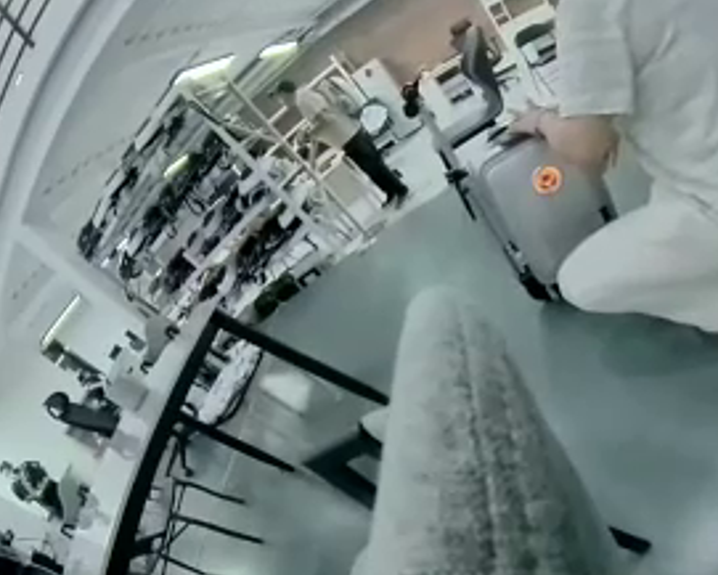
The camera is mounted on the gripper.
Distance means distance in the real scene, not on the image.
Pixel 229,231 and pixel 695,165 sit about 3.356 m from each other.
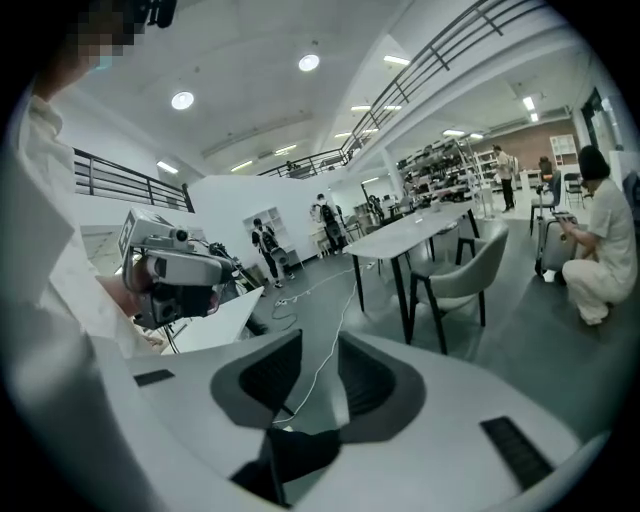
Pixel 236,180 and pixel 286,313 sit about 4.295 m from each other.
